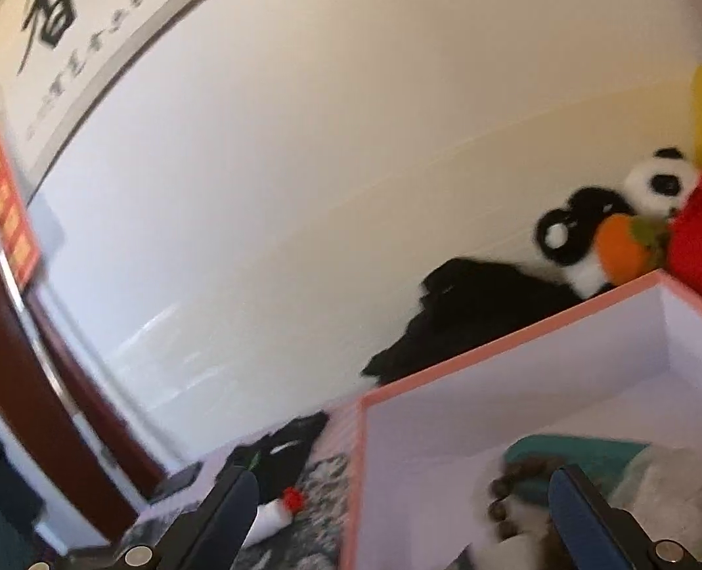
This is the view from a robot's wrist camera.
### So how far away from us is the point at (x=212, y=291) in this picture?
About 807mm.

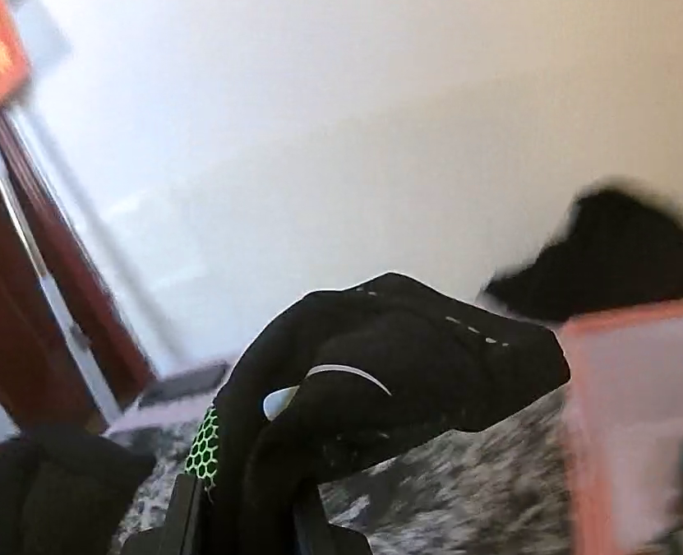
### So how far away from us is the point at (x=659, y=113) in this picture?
About 588mm.

